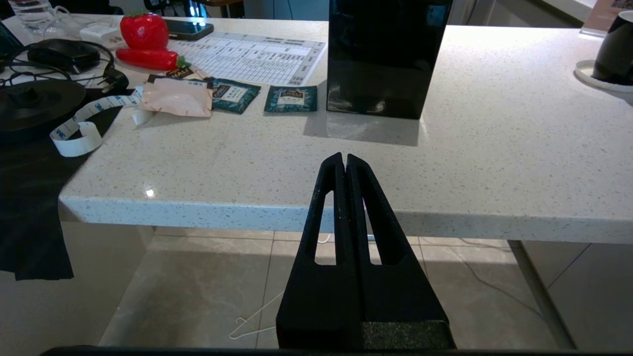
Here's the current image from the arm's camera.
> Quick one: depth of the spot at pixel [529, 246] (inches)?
Roughly 46.1 in.
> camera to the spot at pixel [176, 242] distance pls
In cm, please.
The depth is 131.9 cm.
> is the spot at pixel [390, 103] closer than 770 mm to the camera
yes
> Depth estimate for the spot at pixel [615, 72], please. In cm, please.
About 51.0 cm from the camera.
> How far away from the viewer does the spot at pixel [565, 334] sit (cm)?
Depth: 102.3 cm.
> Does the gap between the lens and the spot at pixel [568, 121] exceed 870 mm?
no
